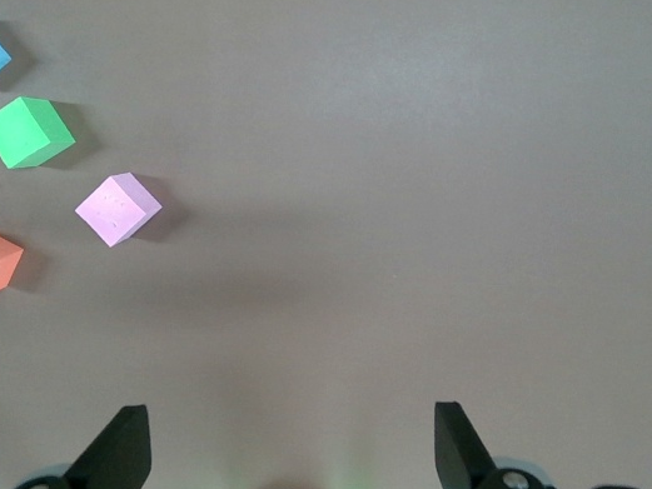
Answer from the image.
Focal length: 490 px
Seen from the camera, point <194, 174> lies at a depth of 0.615 metres.
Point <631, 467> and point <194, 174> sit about 0.744 metres from each other.
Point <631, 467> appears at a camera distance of 0.705 metres.
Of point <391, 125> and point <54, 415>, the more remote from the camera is point <54, 415>.
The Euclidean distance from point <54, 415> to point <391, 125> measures 0.623 metres.
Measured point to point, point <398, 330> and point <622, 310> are 0.304 metres apart.
